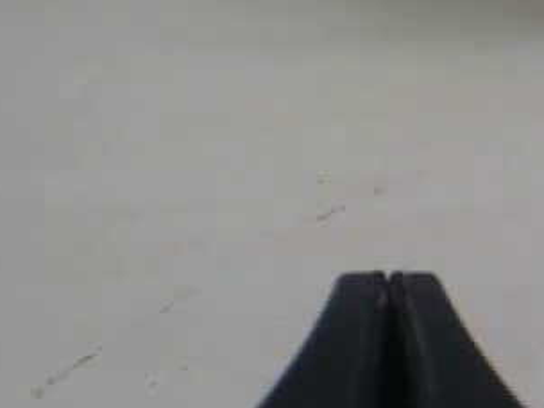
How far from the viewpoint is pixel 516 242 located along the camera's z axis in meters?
0.363

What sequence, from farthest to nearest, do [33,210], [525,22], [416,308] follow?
[525,22] → [33,210] → [416,308]

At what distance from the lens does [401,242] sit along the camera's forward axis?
373 millimetres

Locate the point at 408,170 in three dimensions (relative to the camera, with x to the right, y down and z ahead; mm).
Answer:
(63, -15, 406)

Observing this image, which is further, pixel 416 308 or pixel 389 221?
pixel 389 221

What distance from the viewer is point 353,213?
39.0 centimetres

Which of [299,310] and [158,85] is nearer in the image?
[299,310]

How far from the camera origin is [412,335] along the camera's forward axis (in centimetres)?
9.7

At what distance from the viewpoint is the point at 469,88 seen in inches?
17.63

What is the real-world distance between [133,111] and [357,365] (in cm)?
39.1

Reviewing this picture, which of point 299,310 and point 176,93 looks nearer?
point 299,310

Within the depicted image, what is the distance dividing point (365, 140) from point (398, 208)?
0.168 feet

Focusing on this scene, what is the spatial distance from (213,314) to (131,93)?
0.551ft

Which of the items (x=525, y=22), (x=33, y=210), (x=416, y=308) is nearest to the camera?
(x=416, y=308)

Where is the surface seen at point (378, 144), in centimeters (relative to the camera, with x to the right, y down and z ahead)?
(5.1, -2.9, 42.3)

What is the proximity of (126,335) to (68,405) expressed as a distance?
3.3 cm

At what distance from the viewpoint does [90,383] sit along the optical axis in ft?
1.126

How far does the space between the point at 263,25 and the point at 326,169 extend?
0.142m

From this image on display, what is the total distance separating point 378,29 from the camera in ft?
1.646

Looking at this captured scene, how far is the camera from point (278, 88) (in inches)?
18.48

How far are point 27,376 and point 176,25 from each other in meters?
0.250

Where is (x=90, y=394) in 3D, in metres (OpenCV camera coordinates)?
(-0.064, 0.067, 0.340)

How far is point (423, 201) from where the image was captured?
1.277 ft
